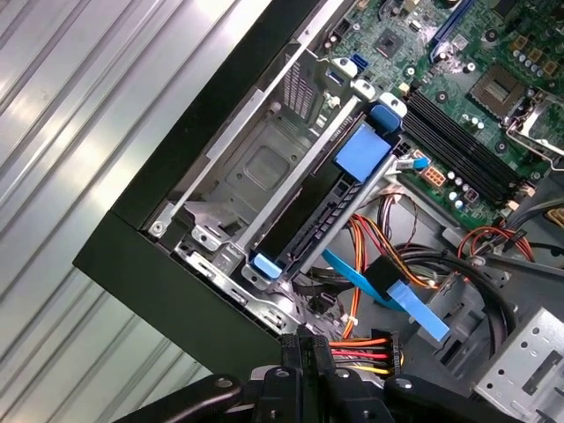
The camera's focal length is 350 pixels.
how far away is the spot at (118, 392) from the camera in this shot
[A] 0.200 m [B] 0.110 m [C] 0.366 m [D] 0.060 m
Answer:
[C]
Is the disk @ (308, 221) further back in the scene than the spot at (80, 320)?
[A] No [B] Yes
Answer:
[A]
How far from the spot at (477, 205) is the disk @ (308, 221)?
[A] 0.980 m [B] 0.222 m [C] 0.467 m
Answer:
[B]
